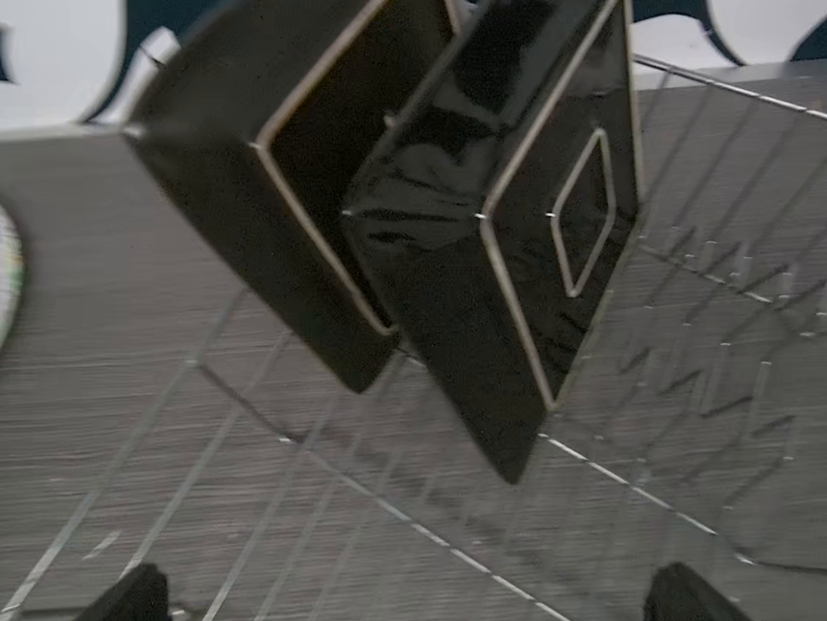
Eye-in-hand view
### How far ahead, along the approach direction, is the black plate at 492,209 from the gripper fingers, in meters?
About 0.111 m.

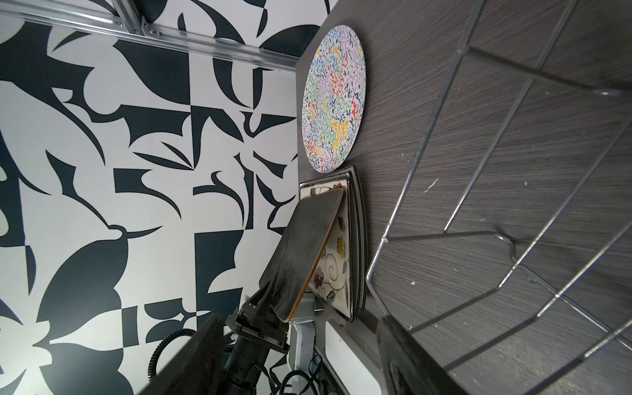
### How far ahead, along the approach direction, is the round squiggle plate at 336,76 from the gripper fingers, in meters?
About 0.412 m.

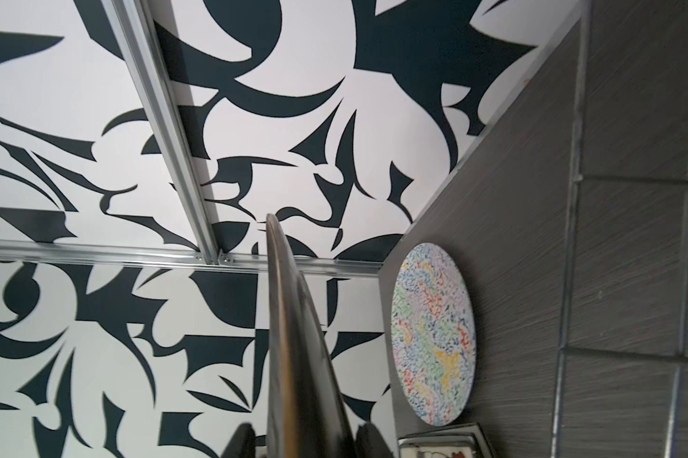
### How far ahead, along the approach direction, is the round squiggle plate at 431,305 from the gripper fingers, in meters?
About 0.347 m.

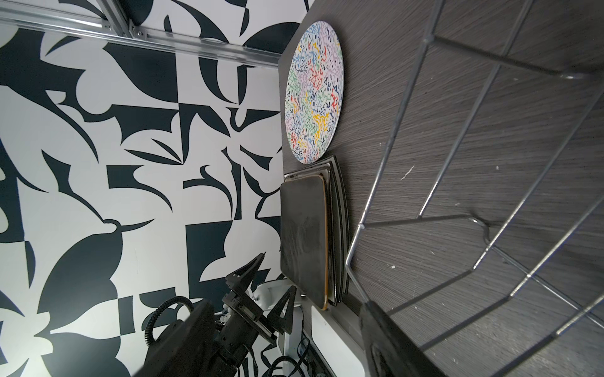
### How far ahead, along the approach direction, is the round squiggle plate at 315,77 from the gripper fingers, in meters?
About 0.411 m.

